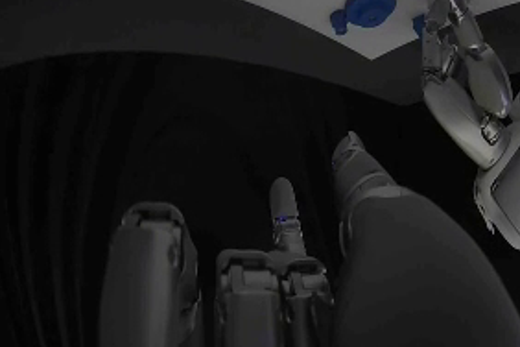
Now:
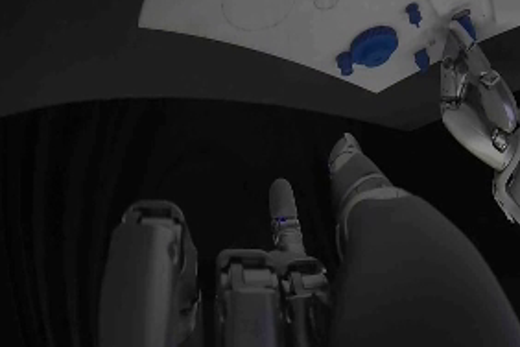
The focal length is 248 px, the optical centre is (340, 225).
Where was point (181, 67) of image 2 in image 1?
[165, 17]
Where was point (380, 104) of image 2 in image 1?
[375, 72]
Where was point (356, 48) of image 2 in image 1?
[351, 6]
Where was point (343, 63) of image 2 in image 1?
[338, 22]
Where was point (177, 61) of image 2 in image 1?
[161, 10]
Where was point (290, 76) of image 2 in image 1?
[281, 33]
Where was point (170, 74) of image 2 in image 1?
[154, 25]
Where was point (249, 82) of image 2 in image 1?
[238, 37]
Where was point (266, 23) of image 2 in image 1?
out of view
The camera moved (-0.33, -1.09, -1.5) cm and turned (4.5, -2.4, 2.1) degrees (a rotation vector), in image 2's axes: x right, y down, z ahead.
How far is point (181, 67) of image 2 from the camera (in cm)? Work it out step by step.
Same point in image 1: (165, 17)
Lens distortion: too large to triangulate
Estimated depth ≈ 21.3 cm
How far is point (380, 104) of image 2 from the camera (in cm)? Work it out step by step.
Same point in image 1: (375, 72)
Lens distortion: too large to triangulate
Estimated depth ≈ 53.2 cm
